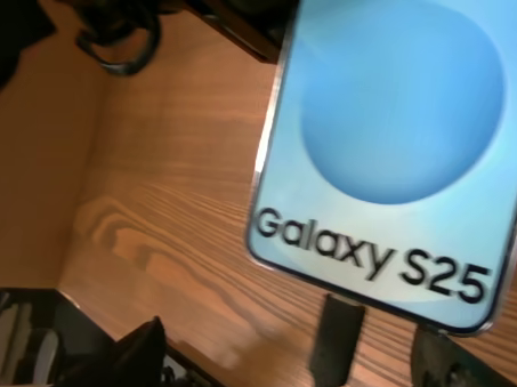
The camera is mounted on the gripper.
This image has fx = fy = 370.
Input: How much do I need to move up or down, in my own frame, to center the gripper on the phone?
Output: up 44 mm
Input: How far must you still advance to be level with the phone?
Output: 18 mm
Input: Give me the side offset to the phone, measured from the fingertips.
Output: right 29 mm
